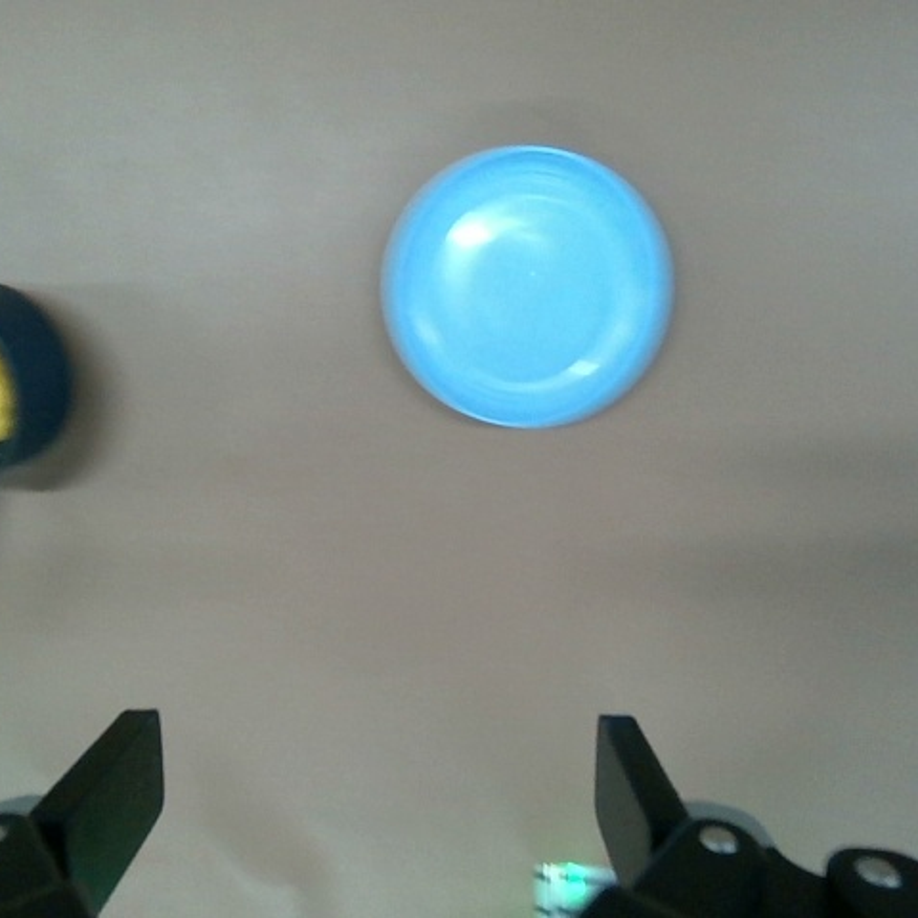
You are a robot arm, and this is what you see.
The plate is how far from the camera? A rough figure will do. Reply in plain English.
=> About 543 mm from the camera.
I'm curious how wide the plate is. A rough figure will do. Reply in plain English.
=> My estimate is 205 mm.
